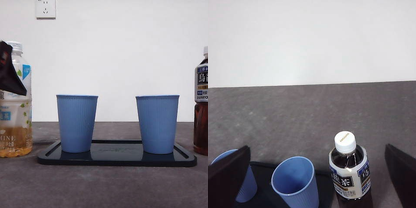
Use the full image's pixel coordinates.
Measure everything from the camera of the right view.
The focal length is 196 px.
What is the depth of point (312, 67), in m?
0.795
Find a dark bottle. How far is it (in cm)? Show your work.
Position in the image: (349, 172)
Endpoints: (331, 172), (369, 169)
Span in the image = sqrt((369 - 331)^2 + (172 - 169)^2) = 38 px
Physical span ≈ 5.9 cm
Depth = focal length * physical span / span in the image = 196 * 5.9 / 38 = 30.4 cm
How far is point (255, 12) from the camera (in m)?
0.718
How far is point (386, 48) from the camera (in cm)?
68.0
